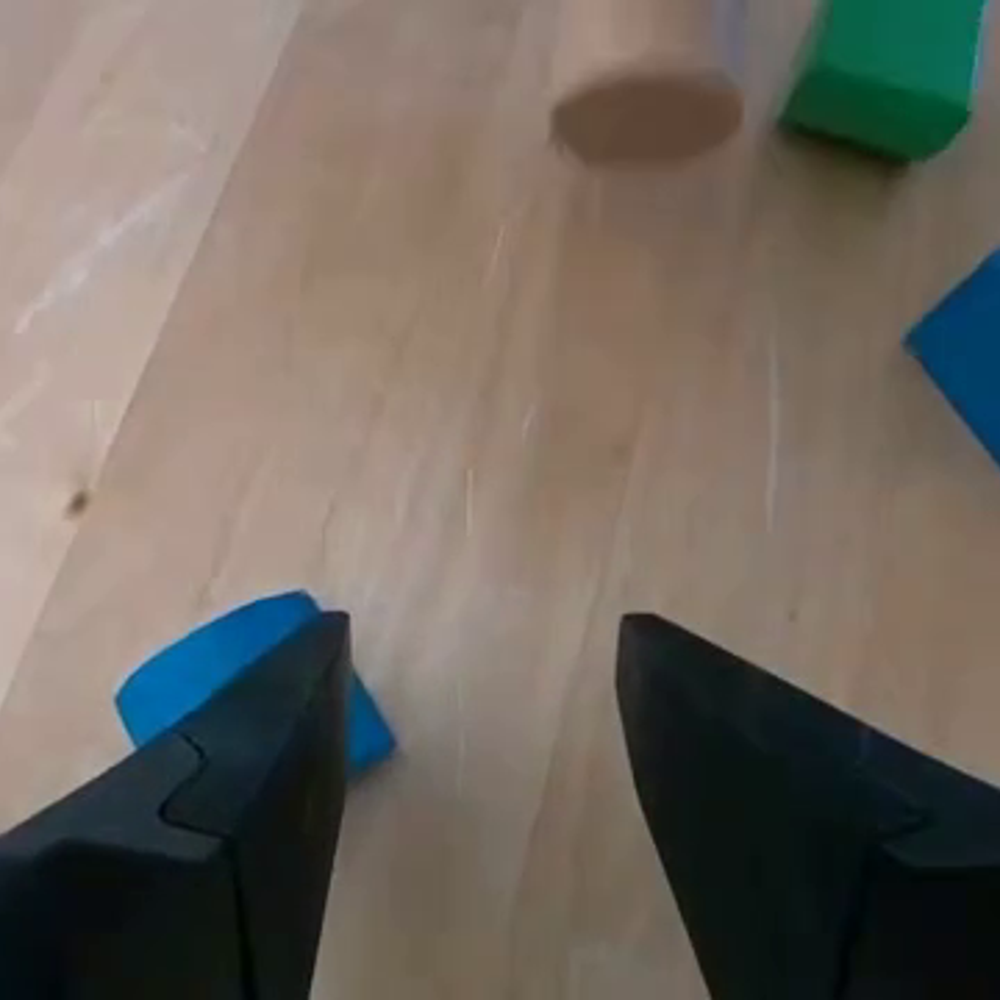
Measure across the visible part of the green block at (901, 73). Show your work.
Real span ≈ 3.0 cm
Opposite edges: (802, 57), (972, 85)
Span in the image = √((972 − 802)² + (85 − 57)²) = 172 px
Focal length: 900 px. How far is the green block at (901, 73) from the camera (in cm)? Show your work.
Distance from the camera = focal length × real span ÷ span in the image = 900 × 3.0 ÷ 172 = 15.7 cm
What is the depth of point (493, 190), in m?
0.18
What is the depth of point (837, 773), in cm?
6.6
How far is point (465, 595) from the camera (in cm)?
15.9
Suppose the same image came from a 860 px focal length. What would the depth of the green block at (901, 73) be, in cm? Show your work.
Distance from the camera = focal length × real span ÷ span in the image = 860 × 3.0 ÷ 172 = 15.0 cm
